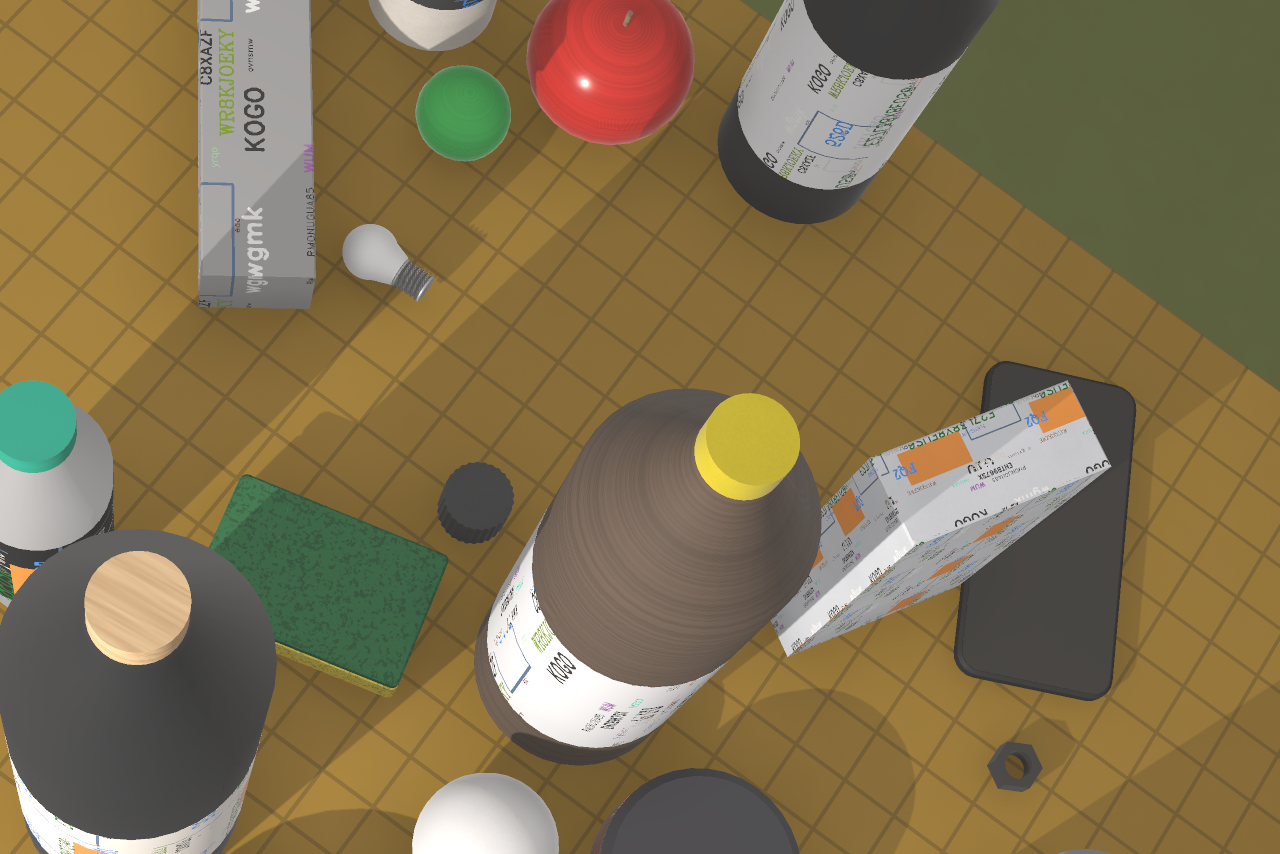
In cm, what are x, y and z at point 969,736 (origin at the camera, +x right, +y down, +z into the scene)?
(14.5, 13.6, 105.5)

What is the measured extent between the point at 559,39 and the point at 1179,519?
0.36m

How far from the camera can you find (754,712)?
3.407 feet

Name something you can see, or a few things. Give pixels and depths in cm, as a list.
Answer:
- cap [475, 502]: 102.0 cm
- bottle [648, 572]: 78.4 cm

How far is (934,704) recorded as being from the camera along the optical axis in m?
1.06

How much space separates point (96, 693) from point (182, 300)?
1.183 feet

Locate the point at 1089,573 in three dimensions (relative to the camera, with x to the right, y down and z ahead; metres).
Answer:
(0.203, 0.066, 1.082)

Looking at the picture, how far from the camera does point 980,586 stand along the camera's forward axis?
1.07 metres

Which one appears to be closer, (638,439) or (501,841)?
(638,439)

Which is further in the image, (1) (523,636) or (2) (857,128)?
(2) (857,128)

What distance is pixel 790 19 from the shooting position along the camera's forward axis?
39.36 inches

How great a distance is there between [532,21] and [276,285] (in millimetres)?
193

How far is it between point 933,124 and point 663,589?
4.098 ft

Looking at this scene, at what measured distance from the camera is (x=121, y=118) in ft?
3.50

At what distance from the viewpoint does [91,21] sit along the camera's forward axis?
42.44 inches

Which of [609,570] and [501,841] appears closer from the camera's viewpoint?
[609,570]

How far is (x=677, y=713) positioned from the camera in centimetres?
103.1

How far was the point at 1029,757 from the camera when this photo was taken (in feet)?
3.43
